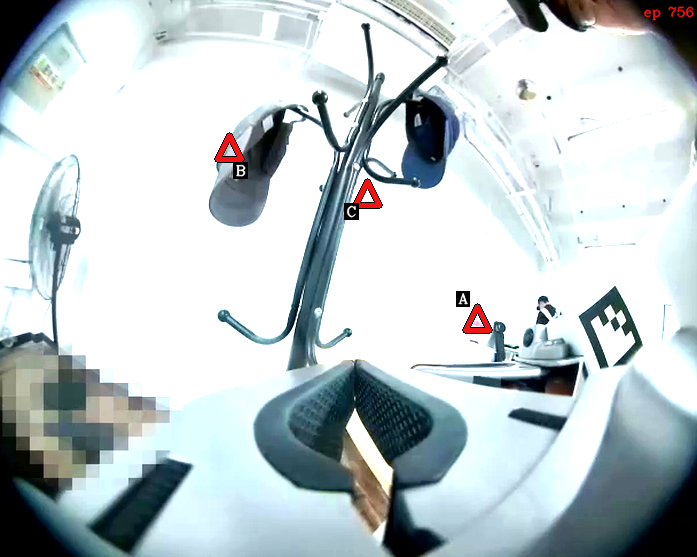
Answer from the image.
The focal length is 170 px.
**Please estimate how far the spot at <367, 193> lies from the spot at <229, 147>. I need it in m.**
Approximately 1.151 meters

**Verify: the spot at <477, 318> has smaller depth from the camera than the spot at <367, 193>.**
No

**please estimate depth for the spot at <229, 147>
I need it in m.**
Approximately 0.210 meters

